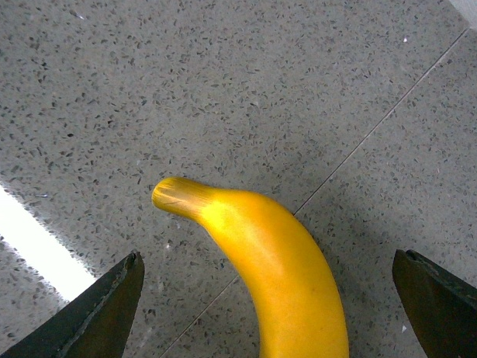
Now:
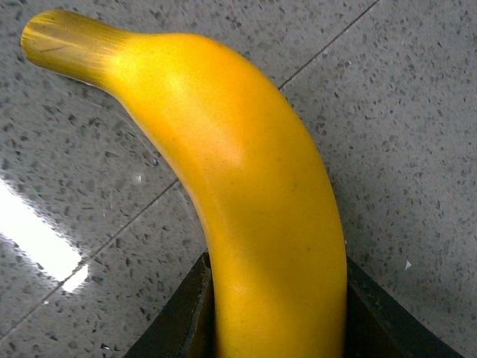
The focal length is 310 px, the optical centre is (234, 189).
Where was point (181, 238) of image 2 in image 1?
[240, 316]
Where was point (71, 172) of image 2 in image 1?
[170, 276]
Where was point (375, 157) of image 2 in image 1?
[372, 248]
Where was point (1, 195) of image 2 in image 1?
hidden
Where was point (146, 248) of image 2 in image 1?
[217, 324]
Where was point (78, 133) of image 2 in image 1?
[174, 251]
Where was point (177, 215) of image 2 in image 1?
[236, 300]
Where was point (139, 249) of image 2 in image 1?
[212, 325]
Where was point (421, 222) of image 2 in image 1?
hidden
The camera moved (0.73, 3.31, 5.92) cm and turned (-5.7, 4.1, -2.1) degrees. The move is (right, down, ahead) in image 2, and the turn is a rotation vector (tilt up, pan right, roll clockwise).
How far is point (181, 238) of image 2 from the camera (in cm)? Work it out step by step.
In image 1: (240, 316)
Lens distortion: small
Without the rotation = (240, 316) rotated by (5.7, -4.1, 2.1) degrees = (214, 281)
Parallax in y = 281 - 238 = 43 px
Pixels from centre = 281 - 189 = 92 px
Depth = (focal length * move down - pixels from centre * move ahead) / parallax = (310 * 3.31 - 92 * 5.92) / 43 = (1026.1 - 544.64) / 43 = 481.46 / 43 = 11.2 cm
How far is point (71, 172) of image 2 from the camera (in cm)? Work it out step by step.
In image 1: (170, 276)
Lens distortion: small
Without the rotation = (170, 276) rotated by (5.7, -4.1, 2.1) degrees = (146, 242)
Parallax in x = 146 - 71 = 75 px
Pixels from centre = 146 - 234 = -88 px
Depth = (focal length * move right - pixels from centre * move ahead) / parallax = (310 * 0.73 - (-88) * 5.92) / 75 = (226.3 - (-520.96)) / 75 = 747.26 / 75 = 10.0 cm
